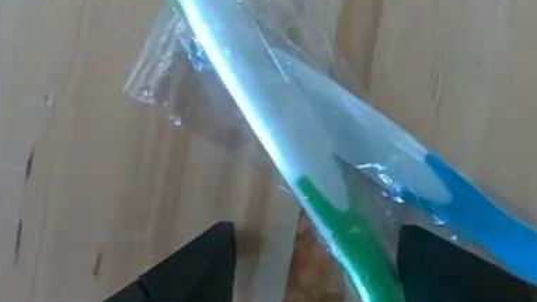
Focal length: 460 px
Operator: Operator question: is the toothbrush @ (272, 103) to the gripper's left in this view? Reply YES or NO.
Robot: YES
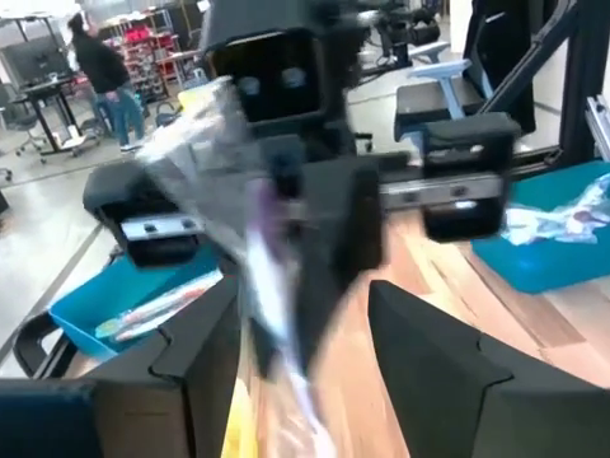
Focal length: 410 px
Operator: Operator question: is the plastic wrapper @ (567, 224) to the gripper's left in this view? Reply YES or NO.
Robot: NO
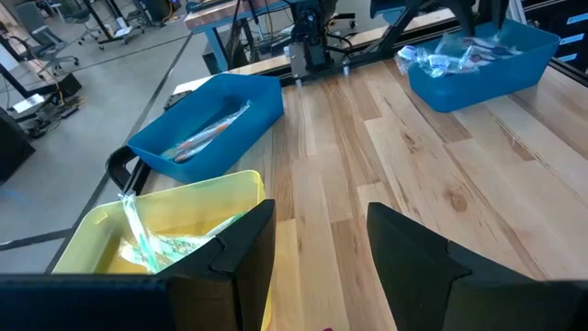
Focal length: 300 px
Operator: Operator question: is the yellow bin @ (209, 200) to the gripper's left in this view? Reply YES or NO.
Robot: YES
